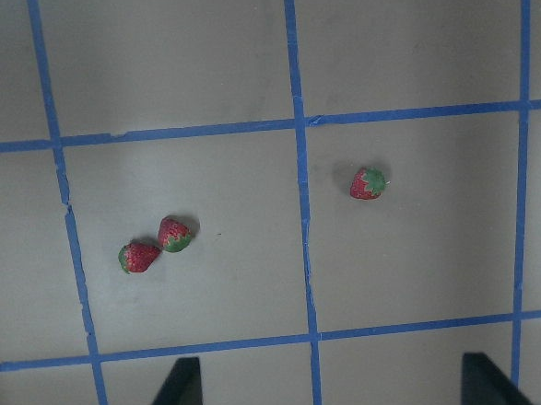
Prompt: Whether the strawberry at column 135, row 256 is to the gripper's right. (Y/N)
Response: N

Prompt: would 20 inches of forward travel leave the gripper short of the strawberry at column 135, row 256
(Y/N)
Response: N

